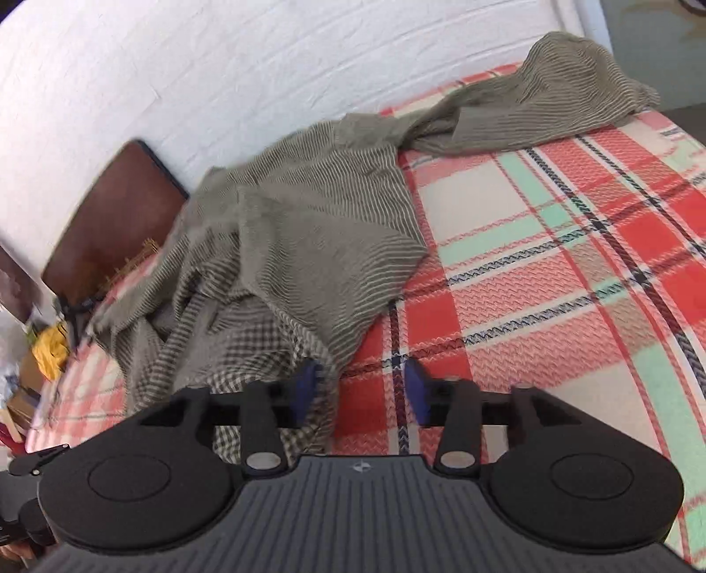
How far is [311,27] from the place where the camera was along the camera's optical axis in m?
0.40

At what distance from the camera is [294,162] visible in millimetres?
441

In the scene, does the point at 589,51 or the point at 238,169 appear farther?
the point at 238,169

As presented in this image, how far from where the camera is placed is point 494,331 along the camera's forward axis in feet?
0.54

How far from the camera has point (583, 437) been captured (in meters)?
0.05

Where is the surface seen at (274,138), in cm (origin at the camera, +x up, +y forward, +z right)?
(26.9, 54.3, -14.9)

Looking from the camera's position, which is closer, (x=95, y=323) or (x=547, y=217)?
(x=547, y=217)

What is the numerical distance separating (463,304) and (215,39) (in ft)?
1.83

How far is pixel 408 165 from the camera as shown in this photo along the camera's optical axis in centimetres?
31.3

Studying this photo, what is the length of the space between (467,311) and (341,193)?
19.3 cm

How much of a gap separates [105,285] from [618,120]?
1227mm

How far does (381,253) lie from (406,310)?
50mm

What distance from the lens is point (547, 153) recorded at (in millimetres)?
225

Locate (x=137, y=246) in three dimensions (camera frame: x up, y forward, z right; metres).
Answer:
(0.107, 0.716, -0.565)

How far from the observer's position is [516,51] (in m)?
0.39

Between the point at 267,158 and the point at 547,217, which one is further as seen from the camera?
the point at 267,158

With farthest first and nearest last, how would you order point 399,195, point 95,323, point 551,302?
point 95,323 > point 399,195 > point 551,302

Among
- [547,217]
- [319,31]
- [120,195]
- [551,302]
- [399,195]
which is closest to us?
[551,302]

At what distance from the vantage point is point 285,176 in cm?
42.4

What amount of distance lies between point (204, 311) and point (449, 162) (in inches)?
10.93

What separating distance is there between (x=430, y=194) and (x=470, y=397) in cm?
21.8

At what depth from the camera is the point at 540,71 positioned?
23.7 centimetres

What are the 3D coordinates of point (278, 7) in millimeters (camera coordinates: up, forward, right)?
(435, 366, -122)
